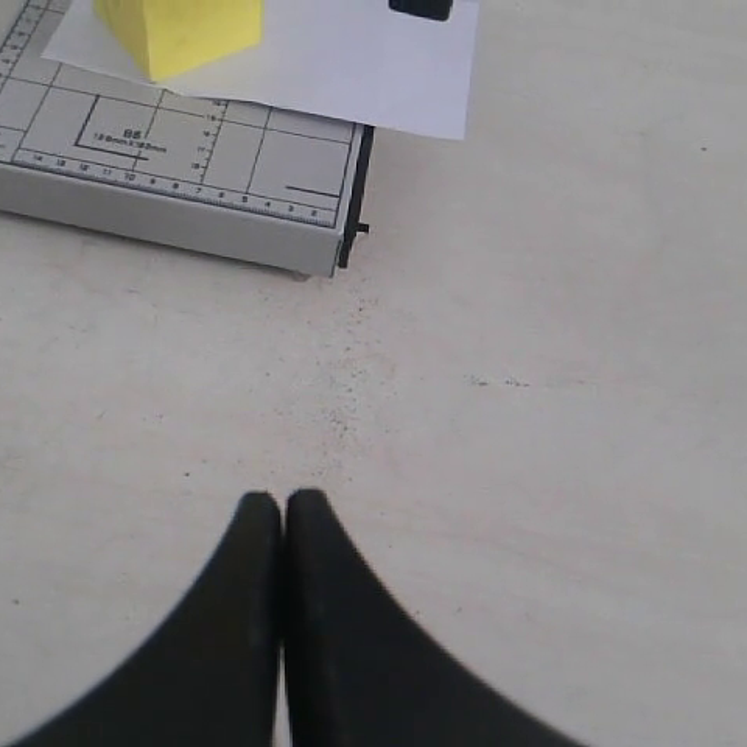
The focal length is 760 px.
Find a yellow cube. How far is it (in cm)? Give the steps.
Position in the image: (179, 30)
Edge pixels: (119, 41), (260, 41)
Size in the image = 260 − 119 = 141 px
Real size ≈ 6.8 cm
Distance = focal length × real size / size in the image = 760 × 6.8 / 141 = 36.7 cm
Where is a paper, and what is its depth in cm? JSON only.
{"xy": [354, 63], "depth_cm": 37.6}
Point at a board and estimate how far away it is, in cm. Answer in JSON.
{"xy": [150, 171], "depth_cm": 33.3}
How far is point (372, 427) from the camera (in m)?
0.319
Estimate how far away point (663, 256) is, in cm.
38.0
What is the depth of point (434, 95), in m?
0.364
